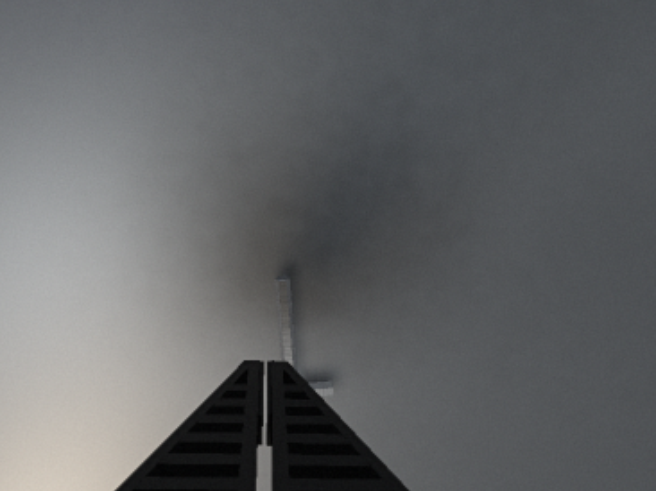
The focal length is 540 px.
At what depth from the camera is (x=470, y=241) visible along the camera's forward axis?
0.174 meters

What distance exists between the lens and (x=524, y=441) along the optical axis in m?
0.195

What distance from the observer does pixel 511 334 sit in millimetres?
184

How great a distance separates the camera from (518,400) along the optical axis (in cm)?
19.1

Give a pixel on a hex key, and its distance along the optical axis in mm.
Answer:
(287, 332), 172 mm

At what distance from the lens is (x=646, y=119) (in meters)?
0.169

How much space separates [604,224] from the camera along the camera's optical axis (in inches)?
6.96

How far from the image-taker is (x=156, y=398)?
0.178m

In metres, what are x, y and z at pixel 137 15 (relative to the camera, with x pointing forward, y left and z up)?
(0.144, 0.055, 0.067)

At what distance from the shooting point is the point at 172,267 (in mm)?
166
